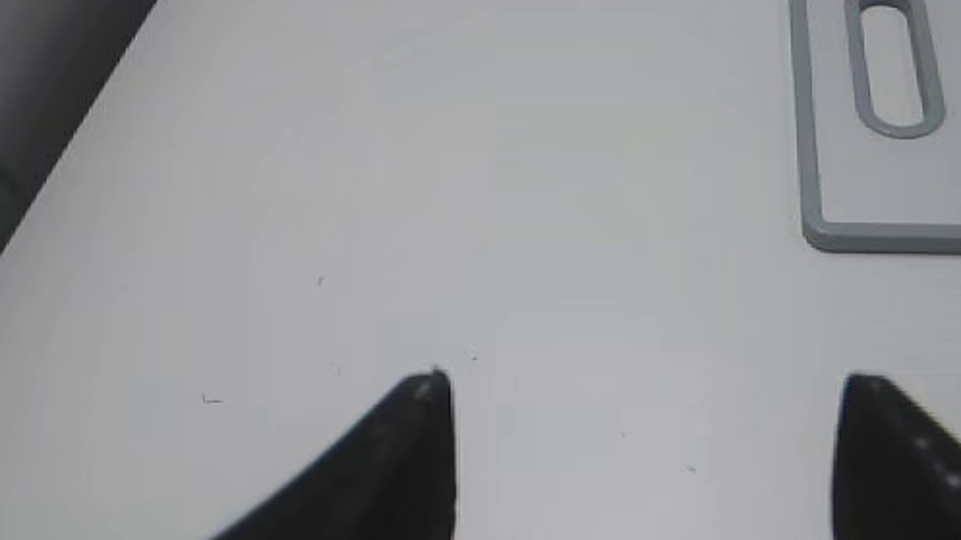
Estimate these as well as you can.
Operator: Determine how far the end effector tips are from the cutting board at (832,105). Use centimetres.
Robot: 36.6 cm
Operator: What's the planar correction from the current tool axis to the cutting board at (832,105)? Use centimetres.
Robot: right by 9.8 cm; down by 5.1 cm
